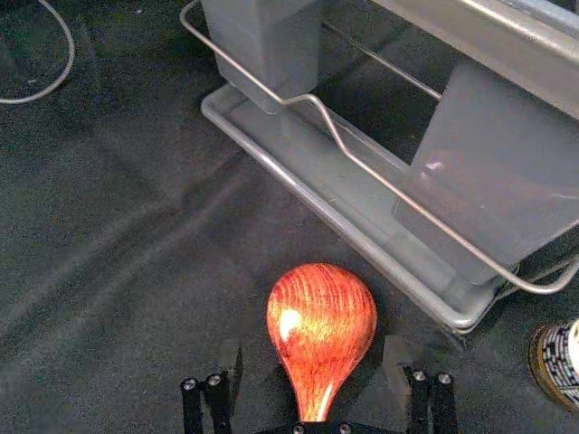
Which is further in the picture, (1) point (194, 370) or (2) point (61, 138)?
(2) point (61, 138)

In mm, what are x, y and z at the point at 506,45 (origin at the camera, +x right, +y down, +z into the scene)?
(53, -42, 86)

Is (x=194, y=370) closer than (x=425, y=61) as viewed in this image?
Yes

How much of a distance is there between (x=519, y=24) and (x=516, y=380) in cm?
18.9

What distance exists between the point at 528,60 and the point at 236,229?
18.6cm

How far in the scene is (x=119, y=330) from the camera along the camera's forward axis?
21.0cm

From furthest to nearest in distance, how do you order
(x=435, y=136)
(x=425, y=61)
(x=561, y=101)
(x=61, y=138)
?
(x=425, y=61) > (x=61, y=138) > (x=435, y=136) > (x=561, y=101)

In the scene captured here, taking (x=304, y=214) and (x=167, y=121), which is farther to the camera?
(x=167, y=121)

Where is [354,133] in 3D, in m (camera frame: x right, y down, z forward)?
(0.046, -0.060, 0.253)

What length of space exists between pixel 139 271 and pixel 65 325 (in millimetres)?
51

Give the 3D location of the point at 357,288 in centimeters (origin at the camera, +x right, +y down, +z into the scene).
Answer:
(3.9, 4.0, 20.0)

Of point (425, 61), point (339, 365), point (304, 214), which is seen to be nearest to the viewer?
point (339, 365)

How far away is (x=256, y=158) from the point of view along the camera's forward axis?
9.98 inches

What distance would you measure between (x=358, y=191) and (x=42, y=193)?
8.80 inches

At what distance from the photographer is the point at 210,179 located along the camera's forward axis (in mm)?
257

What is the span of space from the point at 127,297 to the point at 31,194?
111mm

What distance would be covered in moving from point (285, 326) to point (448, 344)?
9.6cm

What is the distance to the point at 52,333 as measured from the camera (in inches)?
8.26

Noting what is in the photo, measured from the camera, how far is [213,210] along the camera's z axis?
24.6 centimetres

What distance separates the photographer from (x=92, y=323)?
212mm

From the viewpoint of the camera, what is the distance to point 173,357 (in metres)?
0.203

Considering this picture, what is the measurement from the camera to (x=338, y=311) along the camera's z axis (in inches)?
7.40

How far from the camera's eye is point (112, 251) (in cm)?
23.2
